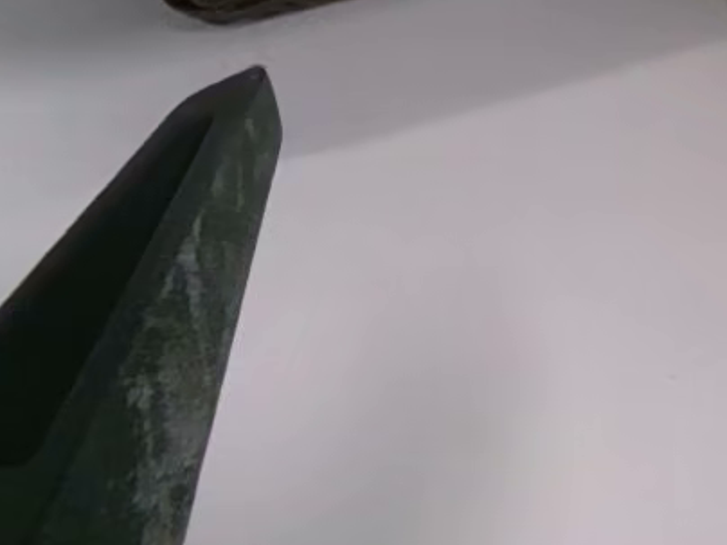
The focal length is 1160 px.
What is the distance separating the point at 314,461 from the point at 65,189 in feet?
0.366

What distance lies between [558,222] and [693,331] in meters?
0.048

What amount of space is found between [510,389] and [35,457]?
0.230m

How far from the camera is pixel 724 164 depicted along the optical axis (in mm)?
313

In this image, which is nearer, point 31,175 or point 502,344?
point 502,344

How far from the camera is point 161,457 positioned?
96 mm

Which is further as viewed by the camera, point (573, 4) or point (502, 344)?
point (573, 4)

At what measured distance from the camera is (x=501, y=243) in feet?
1.046

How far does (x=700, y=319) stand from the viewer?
0.977 ft

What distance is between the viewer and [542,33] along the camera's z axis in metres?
0.342

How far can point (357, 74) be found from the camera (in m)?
0.350

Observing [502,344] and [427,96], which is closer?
[502,344]

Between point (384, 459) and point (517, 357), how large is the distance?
0.042 m

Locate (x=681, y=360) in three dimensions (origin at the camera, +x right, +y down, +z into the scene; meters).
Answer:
(0.082, 0.023, 0.295)

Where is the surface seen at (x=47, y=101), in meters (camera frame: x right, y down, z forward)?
(-0.091, -0.052, 0.368)

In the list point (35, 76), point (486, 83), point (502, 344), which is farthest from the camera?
point (35, 76)

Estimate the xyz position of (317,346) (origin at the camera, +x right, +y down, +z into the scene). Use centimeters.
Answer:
(-1.0, 1.9, 31.9)

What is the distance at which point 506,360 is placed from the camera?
306 mm

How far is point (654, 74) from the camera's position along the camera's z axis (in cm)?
32.8

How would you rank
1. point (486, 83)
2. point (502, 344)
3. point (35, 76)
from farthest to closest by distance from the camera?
1. point (35, 76)
2. point (486, 83)
3. point (502, 344)

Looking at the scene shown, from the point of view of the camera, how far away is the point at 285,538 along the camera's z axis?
0.302 m

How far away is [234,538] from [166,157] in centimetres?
21.1

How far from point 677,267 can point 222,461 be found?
5.01 inches
